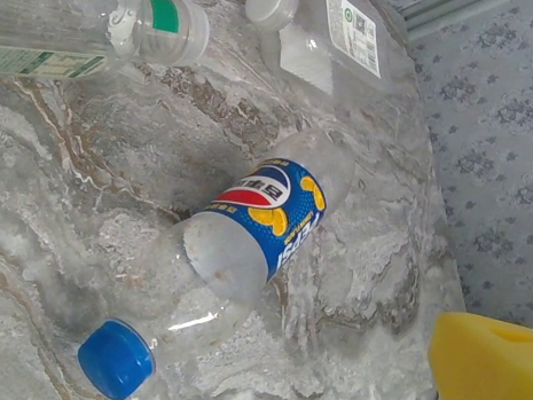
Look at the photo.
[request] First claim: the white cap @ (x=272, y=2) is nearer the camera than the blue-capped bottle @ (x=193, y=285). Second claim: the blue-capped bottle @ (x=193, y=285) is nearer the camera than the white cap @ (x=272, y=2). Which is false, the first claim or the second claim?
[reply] the first claim
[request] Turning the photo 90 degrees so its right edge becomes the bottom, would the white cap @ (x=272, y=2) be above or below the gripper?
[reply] below
